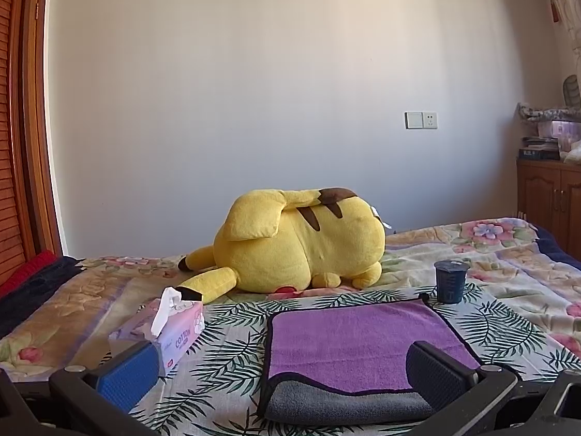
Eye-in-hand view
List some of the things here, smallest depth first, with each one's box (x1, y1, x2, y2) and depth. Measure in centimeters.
purple towel: [260, 299, 479, 425], 45.6 cm
pink tissue box: [108, 299, 204, 376], 50.0 cm
dark blue cup: [434, 260, 470, 304], 60.0 cm
yellow plush toy: [179, 188, 385, 303], 75.5 cm
white wall socket: [422, 112, 438, 129], 164.6 cm
white wall socket: [405, 112, 424, 129], 164.6 cm

